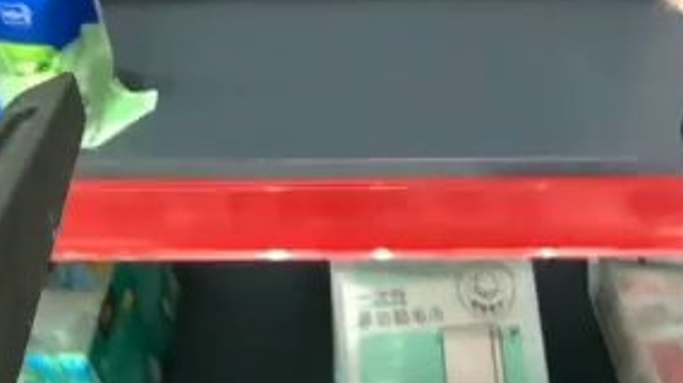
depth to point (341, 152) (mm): 364
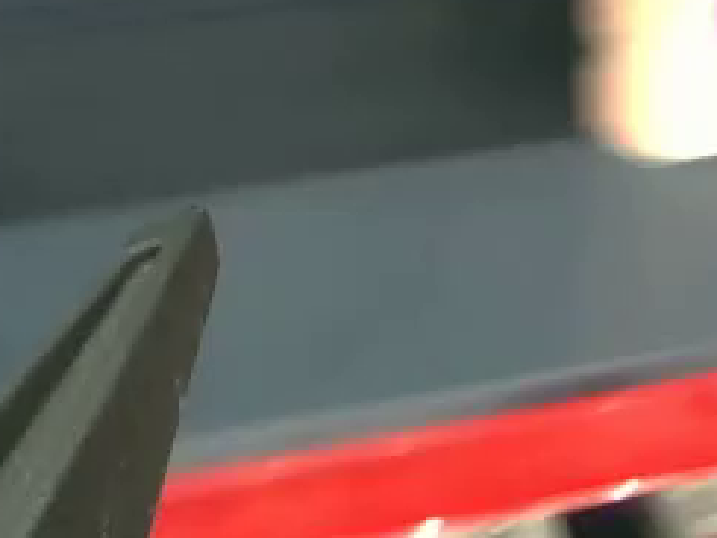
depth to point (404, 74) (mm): 497
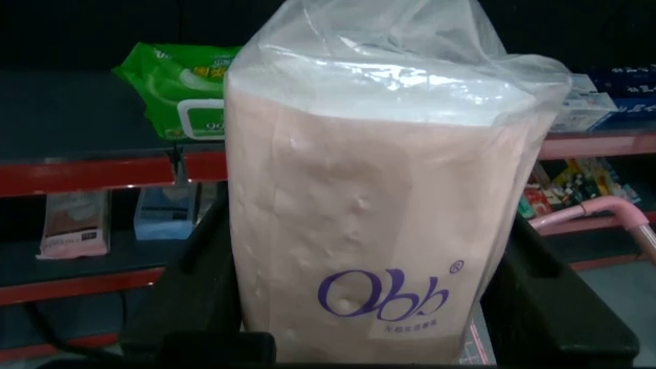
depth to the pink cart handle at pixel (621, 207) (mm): 538
